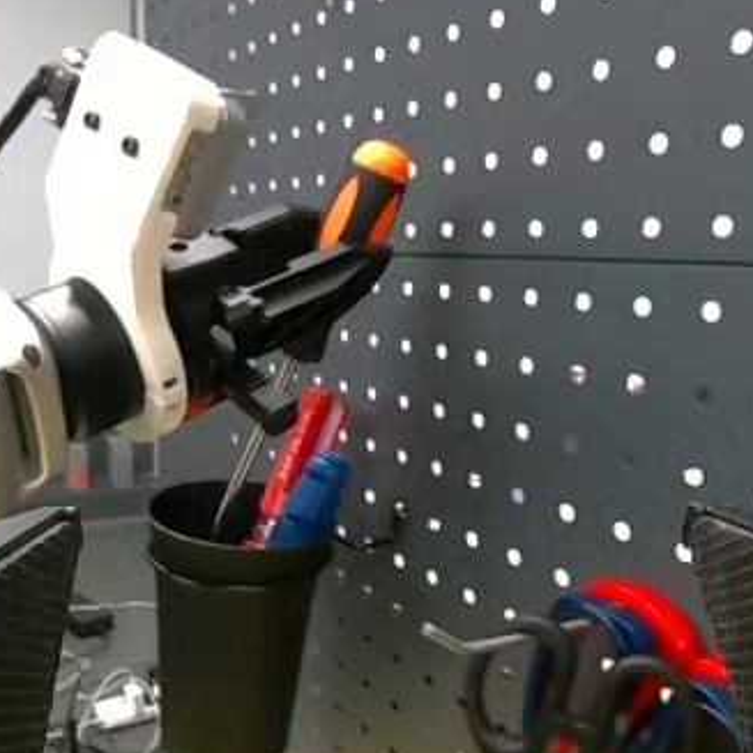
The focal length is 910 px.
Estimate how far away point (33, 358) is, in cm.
24.9
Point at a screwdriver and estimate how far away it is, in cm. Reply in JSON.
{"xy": [360, 219], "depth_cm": 30.3}
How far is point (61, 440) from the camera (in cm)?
26.2
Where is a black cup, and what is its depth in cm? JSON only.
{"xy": [213, 595], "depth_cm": 37.4}
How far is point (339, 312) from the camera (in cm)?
31.7
